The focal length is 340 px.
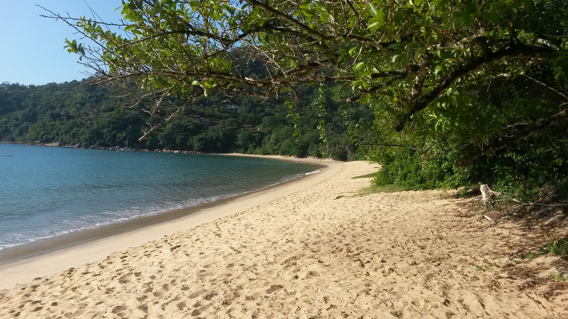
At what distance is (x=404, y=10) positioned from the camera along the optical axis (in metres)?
2.37

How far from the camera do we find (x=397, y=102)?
2908mm

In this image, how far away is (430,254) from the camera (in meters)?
4.84

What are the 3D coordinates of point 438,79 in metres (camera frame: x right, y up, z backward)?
(1.35, 0.71, -2.97)

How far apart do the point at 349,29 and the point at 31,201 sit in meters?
19.2

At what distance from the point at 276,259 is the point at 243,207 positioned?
9.32 meters

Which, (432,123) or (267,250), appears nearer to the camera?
(432,123)

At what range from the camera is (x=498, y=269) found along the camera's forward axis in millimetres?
4141

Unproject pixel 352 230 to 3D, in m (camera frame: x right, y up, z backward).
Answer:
(1.32, -1.38, -6.59)

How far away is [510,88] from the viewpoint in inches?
168

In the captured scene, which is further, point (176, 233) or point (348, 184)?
point (348, 184)

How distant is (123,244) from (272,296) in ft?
19.9

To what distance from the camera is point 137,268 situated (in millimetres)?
5629

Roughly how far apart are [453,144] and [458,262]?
94.0 inches

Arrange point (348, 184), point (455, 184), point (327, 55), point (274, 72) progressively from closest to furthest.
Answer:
1. point (327, 55)
2. point (274, 72)
3. point (455, 184)
4. point (348, 184)

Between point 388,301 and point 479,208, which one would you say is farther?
point 479,208

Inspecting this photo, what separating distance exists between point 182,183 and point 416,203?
19601mm

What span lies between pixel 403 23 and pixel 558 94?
9.18 feet

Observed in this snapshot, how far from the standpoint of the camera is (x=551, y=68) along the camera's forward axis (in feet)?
10.1

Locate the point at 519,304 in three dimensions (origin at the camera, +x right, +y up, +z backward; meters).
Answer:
(2.28, -1.40, -3.28)

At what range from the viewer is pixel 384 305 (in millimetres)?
3469

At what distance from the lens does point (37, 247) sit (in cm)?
909

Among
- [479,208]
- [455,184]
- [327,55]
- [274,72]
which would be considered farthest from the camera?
[455,184]
